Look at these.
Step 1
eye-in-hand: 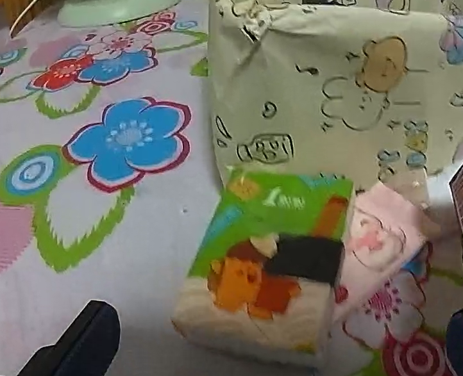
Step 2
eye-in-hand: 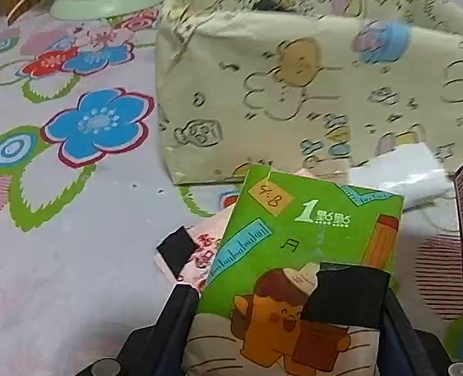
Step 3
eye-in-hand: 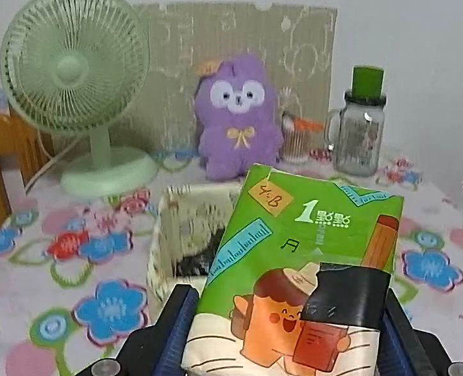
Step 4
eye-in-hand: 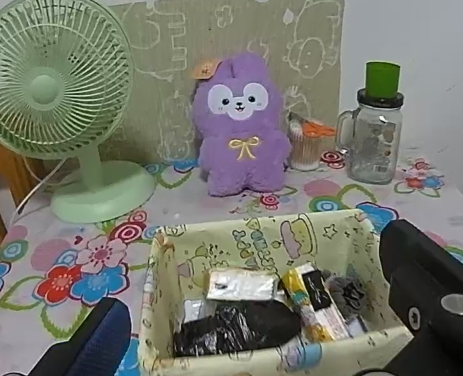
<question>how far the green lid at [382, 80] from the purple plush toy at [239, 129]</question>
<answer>Roughly 220 millimeters in a straight line.</answer>
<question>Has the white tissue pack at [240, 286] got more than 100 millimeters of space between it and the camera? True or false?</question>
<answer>True</answer>
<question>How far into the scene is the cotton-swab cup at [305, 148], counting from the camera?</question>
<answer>I'd estimate 626 millimeters.</answer>
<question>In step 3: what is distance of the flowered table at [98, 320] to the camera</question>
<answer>370 millimeters or so.</answer>
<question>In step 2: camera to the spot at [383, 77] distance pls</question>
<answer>It's 176 millimeters away.</answer>
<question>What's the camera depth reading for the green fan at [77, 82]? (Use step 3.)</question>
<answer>Somewhere near 480 millimeters.</answer>
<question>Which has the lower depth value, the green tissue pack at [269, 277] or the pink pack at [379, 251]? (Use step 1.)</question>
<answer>That's the green tissue pack.</answer>
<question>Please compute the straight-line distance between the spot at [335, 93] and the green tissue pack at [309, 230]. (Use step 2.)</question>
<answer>Somewhere around 92 millimeters.</answer>
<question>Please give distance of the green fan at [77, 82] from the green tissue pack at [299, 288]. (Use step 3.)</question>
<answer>About 467 millimeters.</answer>
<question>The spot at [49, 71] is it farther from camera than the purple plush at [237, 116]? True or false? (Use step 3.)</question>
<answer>False</answer>
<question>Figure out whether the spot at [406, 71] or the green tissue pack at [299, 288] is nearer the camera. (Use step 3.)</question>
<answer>The green tissue pack at [299, 288], it seems.</answer>
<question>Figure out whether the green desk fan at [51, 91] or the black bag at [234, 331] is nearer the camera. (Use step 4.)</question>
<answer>Going with the black bag.</answer>
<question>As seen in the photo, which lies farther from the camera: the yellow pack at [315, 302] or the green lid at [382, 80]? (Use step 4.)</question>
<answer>The green lid is the farther one.</answer>
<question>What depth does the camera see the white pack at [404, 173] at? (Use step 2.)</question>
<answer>That's 194 millimeters.</answer>
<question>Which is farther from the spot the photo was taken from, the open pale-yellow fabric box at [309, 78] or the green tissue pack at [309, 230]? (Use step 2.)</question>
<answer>It would be the open pale-yellow fabric box.</answer>
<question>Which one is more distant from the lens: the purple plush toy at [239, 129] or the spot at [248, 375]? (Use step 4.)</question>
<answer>The purple plush toy at [239, 129], it's more distant.</answer>
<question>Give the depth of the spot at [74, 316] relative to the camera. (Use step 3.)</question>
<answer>Looks like 373 millimeters.</answer>
